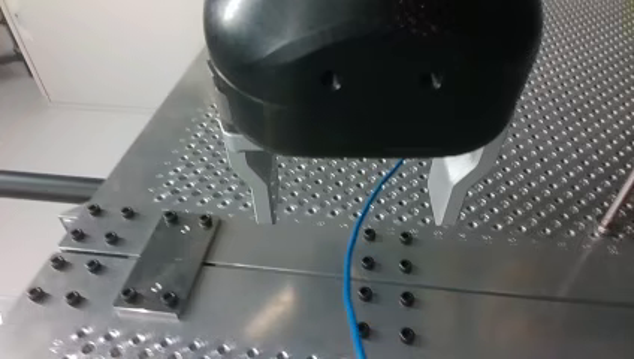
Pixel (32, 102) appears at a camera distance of 181 centimeters.
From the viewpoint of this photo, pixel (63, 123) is 170 centimeters away.
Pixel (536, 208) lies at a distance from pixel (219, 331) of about 29 centimeters.
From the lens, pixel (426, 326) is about 32 centimeters away.
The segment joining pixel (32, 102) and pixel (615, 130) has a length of 199 centimeters.
